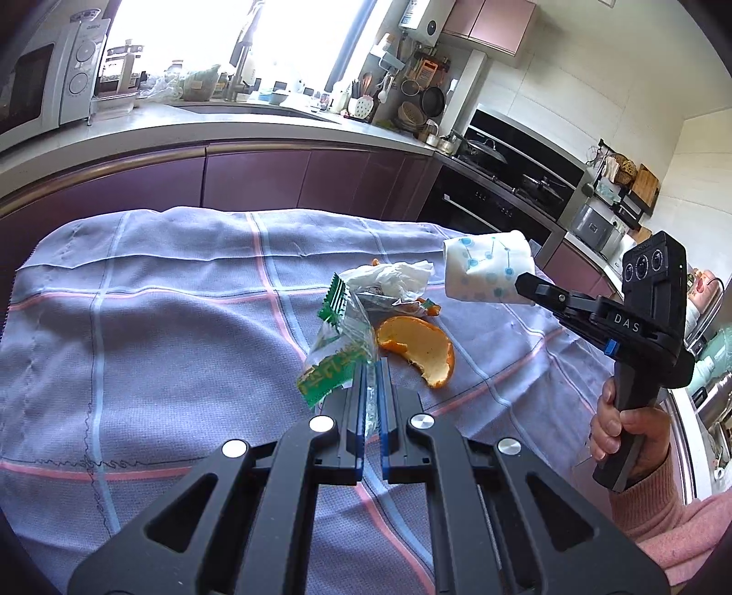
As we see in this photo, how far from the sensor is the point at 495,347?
315 mm

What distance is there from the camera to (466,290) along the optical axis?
227 millimetres

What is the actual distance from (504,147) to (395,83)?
88.2 centimetres

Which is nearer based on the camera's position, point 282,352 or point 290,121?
point 282,352

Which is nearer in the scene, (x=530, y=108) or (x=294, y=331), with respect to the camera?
(x=294, y=331)

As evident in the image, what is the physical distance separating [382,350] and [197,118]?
59.4 cm

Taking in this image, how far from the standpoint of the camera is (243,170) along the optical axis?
22.45 inches

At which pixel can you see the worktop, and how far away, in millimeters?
[192,123], 381 millimeters

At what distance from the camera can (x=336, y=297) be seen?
145mm

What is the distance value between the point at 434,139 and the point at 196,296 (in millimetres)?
1979

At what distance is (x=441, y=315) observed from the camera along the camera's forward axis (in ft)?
1.075

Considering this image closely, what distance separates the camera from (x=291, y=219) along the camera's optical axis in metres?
0.345

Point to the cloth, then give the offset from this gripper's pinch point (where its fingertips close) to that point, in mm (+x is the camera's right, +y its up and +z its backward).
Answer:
(174, 320), offset (-149, 15, -46)

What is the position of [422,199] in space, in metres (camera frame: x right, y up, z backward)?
(0.327, 0.584, -1.630)

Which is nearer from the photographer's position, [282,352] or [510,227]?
[282,352]

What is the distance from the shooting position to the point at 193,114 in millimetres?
449

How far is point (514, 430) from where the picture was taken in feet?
0.727

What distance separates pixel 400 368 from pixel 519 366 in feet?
0.554

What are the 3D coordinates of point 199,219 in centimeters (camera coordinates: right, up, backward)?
(-19.5, 8.8, -27.2)
